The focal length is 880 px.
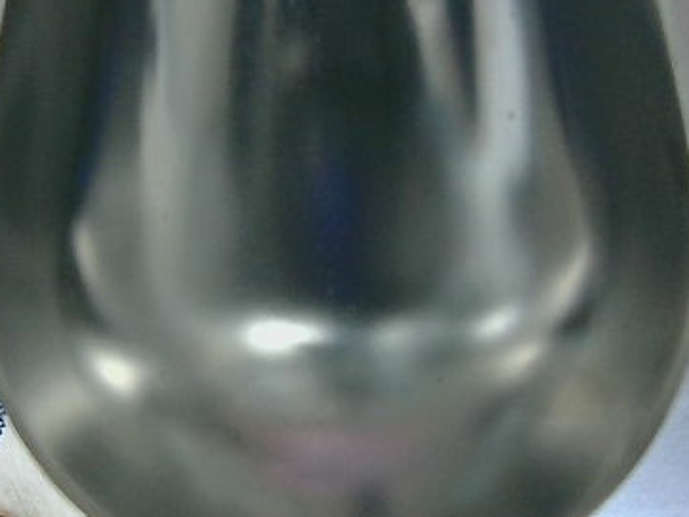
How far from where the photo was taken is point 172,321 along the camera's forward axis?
0.11 meters

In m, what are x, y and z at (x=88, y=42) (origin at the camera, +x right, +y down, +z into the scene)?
(-0.035, -0.030, 0.119)

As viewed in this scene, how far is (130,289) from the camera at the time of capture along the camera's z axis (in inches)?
4.37

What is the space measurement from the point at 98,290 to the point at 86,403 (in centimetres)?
1.4

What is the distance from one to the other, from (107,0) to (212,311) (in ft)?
0.15

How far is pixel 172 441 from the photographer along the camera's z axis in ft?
0.34

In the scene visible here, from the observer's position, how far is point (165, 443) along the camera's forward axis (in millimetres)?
104

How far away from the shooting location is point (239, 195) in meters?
0.14

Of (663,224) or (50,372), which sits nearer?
(50,372)

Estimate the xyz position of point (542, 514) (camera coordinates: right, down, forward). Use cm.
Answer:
(4.0, 5.3, 18.7)

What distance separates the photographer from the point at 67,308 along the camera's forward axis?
11.0 cm

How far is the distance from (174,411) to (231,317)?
0.062 ft

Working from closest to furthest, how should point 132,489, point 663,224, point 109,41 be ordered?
point 132,489, point 109,41, point 663,224

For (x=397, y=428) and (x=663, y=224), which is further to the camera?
(x=663, y=224)

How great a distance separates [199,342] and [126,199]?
0.02m

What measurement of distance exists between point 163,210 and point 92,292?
0.01 metres

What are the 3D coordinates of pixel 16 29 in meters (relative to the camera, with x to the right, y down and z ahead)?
(-0.046, -0.032, 0.119)

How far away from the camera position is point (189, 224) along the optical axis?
117mm

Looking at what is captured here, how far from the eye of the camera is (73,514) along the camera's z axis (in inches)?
18.17

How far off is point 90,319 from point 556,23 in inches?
3.11

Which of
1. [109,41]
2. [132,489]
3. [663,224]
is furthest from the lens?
[663,224]

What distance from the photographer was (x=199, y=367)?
0.12 m
